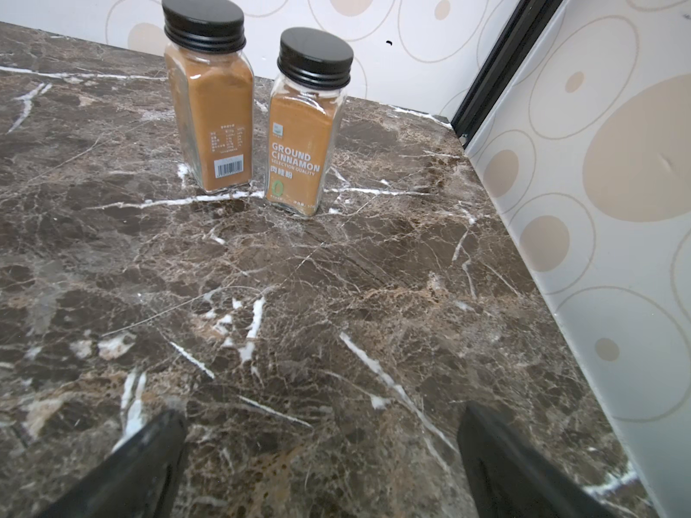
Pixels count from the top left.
Find out if the spot at (606, 393) is farther than 20 inches from the camera no
Give the depth of the spot at (452, 276) relative to the camera. 9.4 inches
So how far is the spot at (97, 391) from the spot at (24, 263)? 3.5 inches
The spot at (649, 294) vs the spot at (419, 499), which is nearer the lens? the spot at (419, 499)
